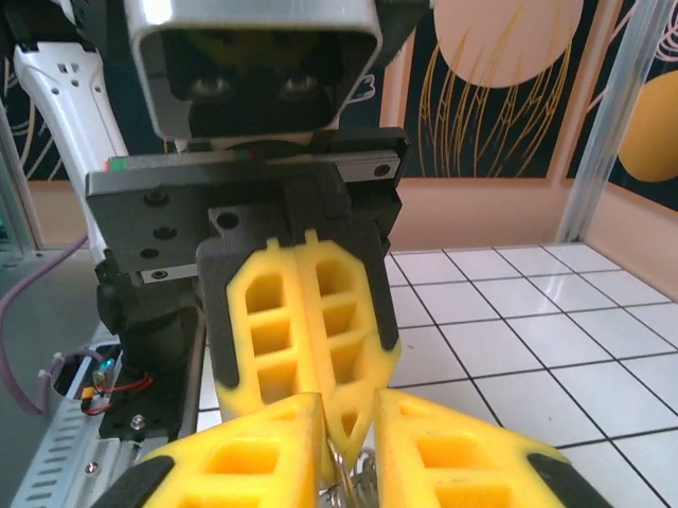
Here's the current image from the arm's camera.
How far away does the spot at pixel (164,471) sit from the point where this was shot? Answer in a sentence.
I'd say 6.1 cm.
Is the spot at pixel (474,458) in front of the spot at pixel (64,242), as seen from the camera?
yes
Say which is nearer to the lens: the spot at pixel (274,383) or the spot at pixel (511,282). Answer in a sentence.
The spot at pixel (274,383) is closer to the camera.
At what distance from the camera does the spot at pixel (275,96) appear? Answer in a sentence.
Its depth is about 9.8 cm.
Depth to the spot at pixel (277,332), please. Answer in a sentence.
It's about 11.0 cm away.
